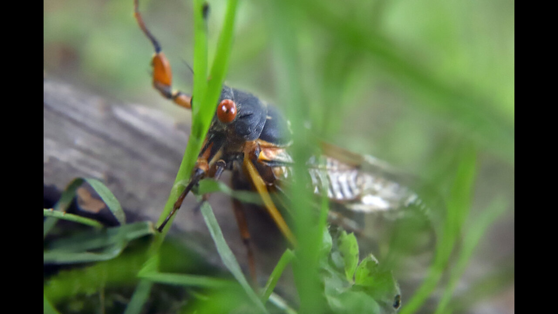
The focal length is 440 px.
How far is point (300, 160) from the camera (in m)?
0.051
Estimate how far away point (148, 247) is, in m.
0.064
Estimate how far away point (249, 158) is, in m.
0.079
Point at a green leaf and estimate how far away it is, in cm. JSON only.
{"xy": [95, 244], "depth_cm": 6.2}
